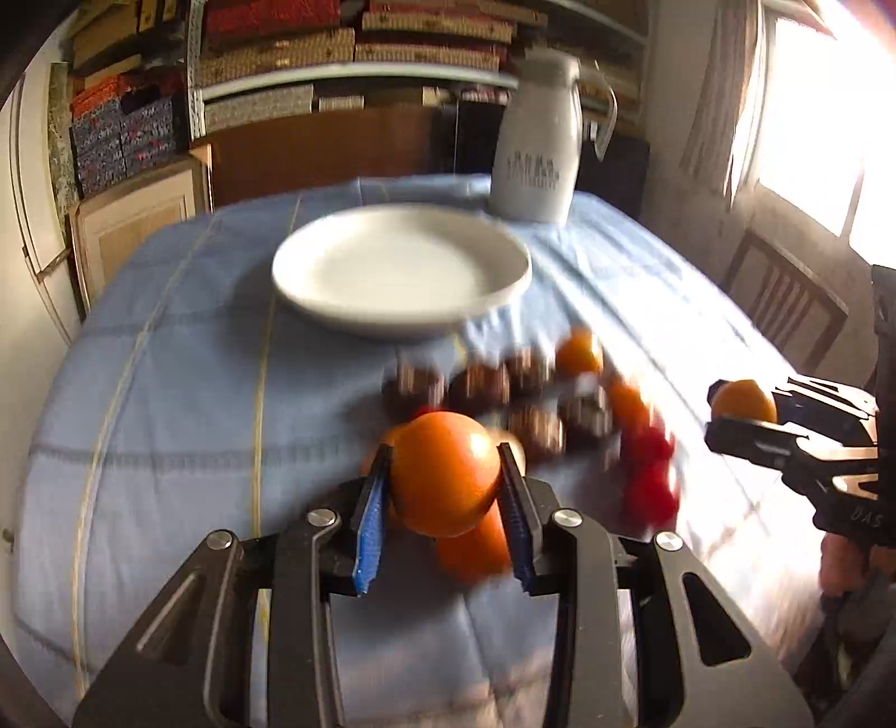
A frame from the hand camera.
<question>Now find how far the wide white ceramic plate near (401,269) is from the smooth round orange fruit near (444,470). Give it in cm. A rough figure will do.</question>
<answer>~30 centimetres.</answer>
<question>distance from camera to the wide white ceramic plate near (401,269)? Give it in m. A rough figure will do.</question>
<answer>~0.36 metres.</answer>
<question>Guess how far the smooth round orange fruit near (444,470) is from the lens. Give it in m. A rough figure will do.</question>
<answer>~0.10 metres.</answer>
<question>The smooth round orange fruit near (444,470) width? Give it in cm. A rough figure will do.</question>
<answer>~3 centimetres.</answer>
